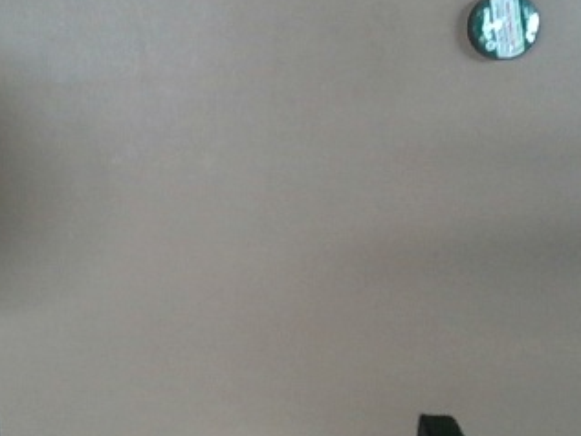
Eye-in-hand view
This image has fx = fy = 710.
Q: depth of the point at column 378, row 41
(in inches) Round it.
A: 23
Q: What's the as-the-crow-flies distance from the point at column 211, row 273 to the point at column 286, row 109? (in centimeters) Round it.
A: 16
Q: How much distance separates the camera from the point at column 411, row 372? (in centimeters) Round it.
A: 64
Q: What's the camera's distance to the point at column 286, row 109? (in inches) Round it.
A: 24
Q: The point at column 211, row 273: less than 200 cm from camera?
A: yep
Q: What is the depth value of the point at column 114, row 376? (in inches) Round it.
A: 25
